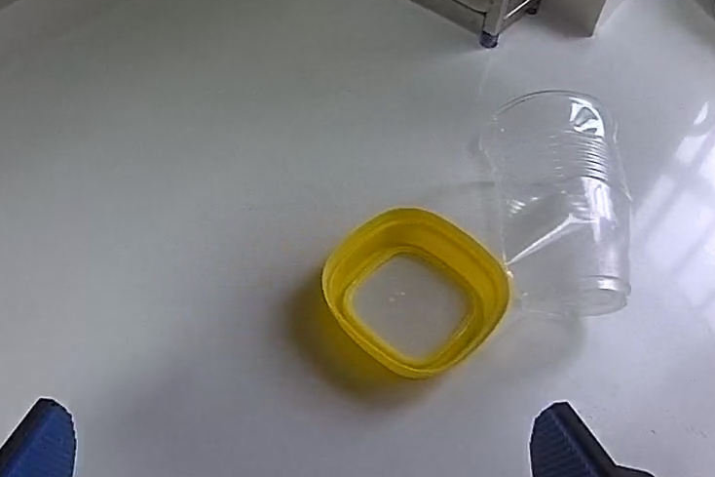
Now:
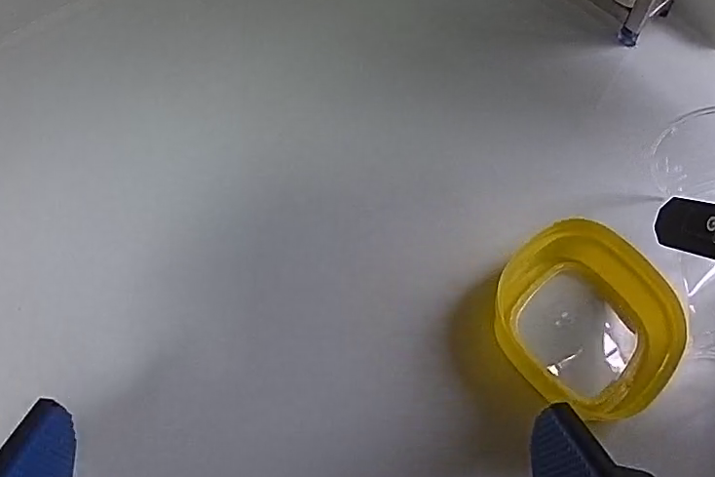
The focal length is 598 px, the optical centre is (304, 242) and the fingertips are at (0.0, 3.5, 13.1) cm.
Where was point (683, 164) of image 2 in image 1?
[500, 149]
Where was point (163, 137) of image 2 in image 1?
[71, 179]
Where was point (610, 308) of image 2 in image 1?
[445, 282]
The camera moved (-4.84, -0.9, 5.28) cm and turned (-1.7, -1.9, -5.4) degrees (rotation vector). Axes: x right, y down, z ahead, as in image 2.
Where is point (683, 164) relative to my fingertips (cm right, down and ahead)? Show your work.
In image 1: (500, 149)
Lens distortion: too large to triangulate
Estimated depth ≈ 26.1 cm
Right of the camera ≈ 19.5 cm
Down from the camera ≈ -4.0 cm
Offset = (right, down, depth) - fingertips = (19.5, -4.0, 26.1) - (0.0, 3.5, 13.1) = (19.5, -7.5, 13.0) cm
Is that point where the fingertips would close? no
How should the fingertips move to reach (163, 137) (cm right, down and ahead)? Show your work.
In image 1: (71, 179)
Lens distortion: too large to triangulate
Estimated depth ≈ 24.1 cm
Right of the camera ≈ -5.9 cm
Down from the camera ≈ -4.4 cm
Offset = (right, down, depth) - fingertips = (-5.9, -4.4, 24.1) - (0.0, 3.5, 13.1) = (-5.9, -7.9, 11.0) cm
Is that point where the fingertips would close? no
